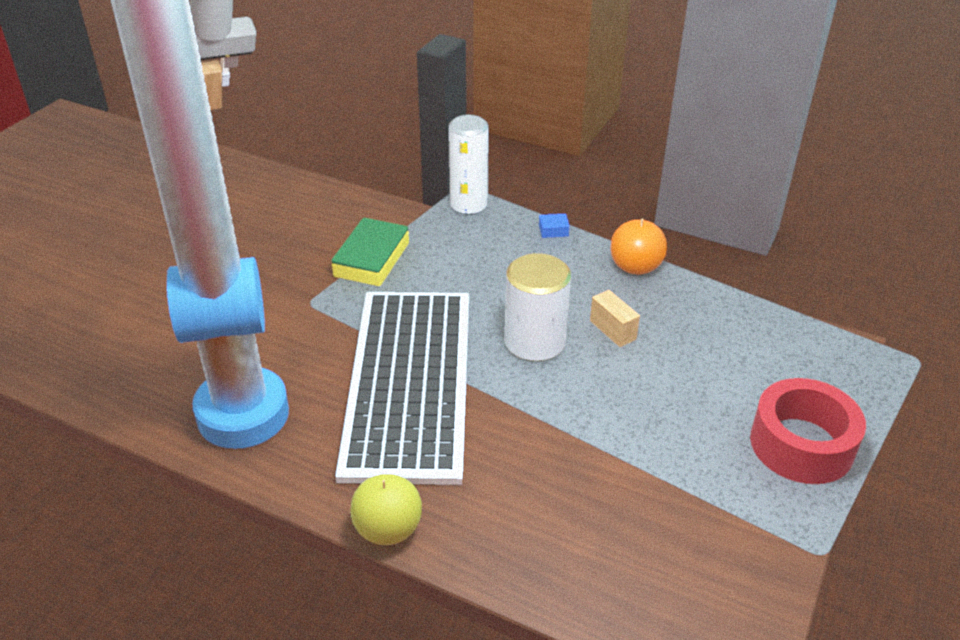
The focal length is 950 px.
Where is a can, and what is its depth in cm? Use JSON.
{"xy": [468, 164], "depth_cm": 130.3}
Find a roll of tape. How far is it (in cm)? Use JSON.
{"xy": [814, 410], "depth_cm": 104.3}
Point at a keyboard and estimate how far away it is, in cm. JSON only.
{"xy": [408, 390], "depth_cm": 107.1}
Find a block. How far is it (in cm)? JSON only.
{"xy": [213, 83], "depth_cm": 113.6}
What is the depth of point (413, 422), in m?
1.03
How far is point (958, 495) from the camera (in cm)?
193.9
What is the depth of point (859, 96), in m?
3.25
